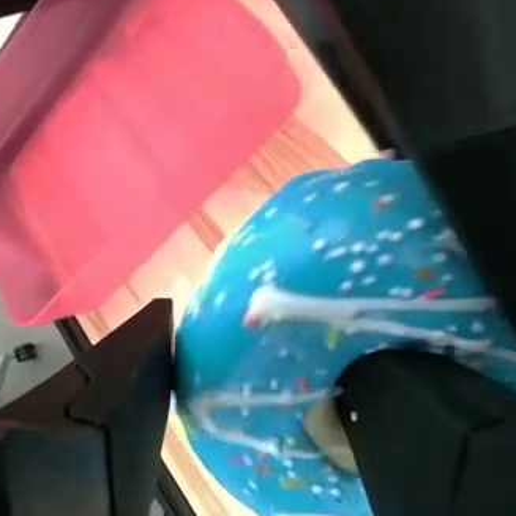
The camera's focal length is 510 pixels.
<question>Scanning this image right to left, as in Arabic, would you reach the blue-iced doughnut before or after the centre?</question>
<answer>Before.</answer>
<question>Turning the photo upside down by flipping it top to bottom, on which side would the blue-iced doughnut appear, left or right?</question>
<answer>Right.</answer>
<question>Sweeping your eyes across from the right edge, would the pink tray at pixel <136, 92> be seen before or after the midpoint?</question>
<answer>After.</answer>
